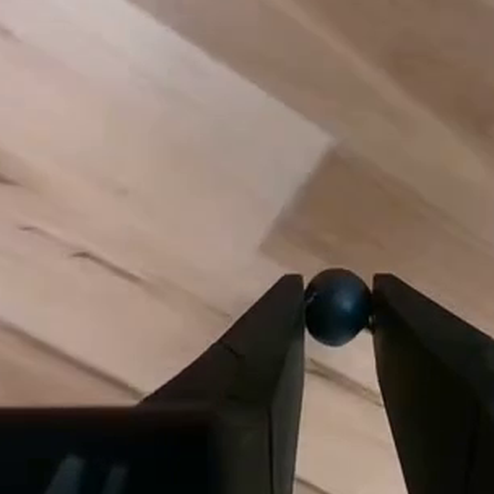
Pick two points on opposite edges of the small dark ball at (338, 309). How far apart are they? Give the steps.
Real size ≈ 1.5 cm
Edge pixels: (338, 268), (338, 345)
Size in the image = 345 − 268 = 77 px
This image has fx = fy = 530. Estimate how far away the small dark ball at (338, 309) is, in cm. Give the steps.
Distance from the camera = focal length × real size / size in the image = 530 × 1.5 / 77 = 10.3 cm
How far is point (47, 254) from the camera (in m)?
0.13
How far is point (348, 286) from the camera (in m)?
0.10
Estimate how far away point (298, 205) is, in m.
0.12
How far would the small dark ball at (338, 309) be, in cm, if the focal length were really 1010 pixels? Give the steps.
Distance from the camera = focal length × real size / size in the image = 1010 × 1.5 / 77 = 19.7 cm
